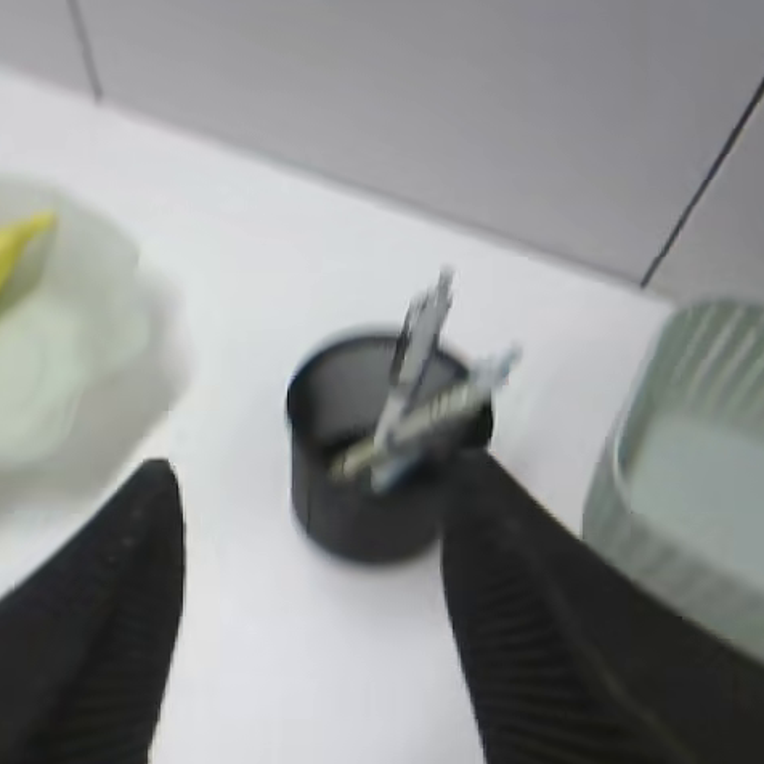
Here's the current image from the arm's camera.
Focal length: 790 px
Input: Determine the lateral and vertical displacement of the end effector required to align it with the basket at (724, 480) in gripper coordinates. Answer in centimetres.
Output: Right 20.4 cm / down 14.4 cm.
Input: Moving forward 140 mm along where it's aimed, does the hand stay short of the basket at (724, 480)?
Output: Yes.
